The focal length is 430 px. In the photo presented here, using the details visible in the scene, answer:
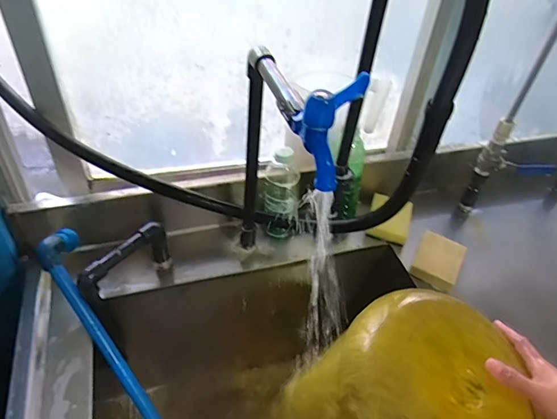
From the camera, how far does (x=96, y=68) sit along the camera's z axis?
0.69m

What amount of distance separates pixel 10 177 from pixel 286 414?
1.916ft

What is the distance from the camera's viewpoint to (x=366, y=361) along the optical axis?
1.457ft

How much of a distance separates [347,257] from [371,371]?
1.302ft

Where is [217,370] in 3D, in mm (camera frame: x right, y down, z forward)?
(-133, 353, 941)

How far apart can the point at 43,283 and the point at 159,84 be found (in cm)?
38.4

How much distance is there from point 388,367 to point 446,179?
1.897 ft

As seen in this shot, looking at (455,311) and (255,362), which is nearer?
(455,311)

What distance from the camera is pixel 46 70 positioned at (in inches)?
26.35

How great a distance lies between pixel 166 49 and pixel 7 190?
0.35m

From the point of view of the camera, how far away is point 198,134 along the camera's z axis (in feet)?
2.71

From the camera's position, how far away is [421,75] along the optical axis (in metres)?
0.82

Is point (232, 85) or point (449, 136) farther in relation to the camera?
point (449, 136)

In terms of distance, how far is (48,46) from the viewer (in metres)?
0.65

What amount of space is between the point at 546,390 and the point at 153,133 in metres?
0.71

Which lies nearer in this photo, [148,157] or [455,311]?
[455,311]

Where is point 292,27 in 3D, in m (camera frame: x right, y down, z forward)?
(0.024, -0.314, 0.737)

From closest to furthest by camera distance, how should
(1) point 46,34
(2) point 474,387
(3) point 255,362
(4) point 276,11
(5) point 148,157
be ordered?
(2) point 474,387 → (1) point 46,34 → (4) point 276,11 → (5) point 148,157 → (3) point 255,362

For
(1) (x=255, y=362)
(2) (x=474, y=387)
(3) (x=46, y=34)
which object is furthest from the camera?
(1) (x=255, y=362)

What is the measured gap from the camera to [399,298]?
0.56 metres

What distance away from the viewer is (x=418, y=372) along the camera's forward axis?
455 mm

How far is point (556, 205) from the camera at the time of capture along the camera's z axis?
3.098 ft

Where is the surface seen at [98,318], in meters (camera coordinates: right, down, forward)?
(-0.265, 0.160, 0.627)
